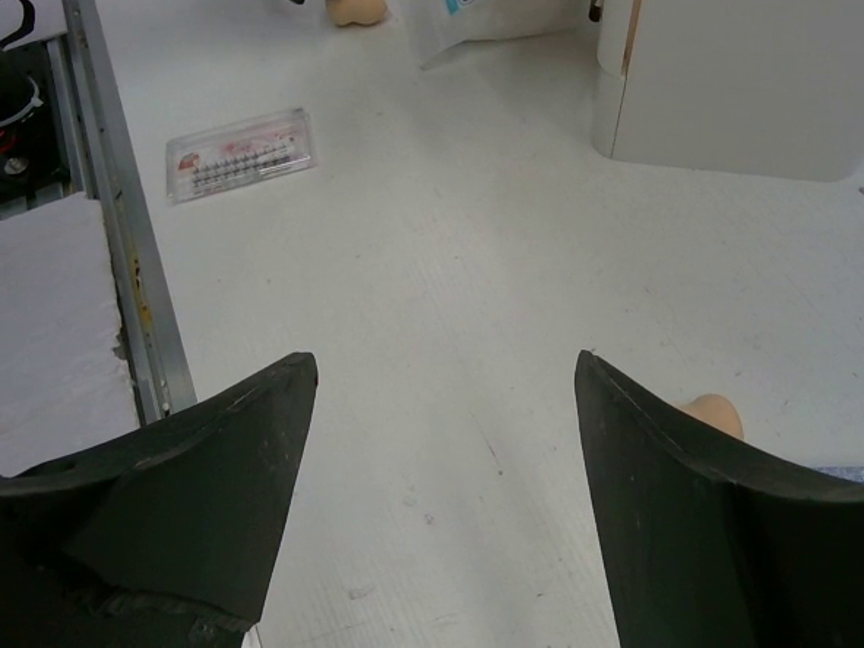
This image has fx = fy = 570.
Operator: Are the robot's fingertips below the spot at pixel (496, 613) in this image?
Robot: No.
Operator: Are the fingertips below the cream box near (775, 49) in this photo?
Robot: Yes.
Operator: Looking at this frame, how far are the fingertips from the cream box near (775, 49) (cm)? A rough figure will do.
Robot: Measured at the fingertips, my distance to the cream box near (775, 49) is 31 centimetres.
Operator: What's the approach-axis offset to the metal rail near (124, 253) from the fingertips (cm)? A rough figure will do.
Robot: The gripper's remaining advance to be level with the metal rail near (124, 253) is 23 centimetres.
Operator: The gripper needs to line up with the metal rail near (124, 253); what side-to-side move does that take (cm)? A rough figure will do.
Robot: With respect to the gripper tips, the lateral displacement of the metal rail near (124, 253) is 26 centimetres left.
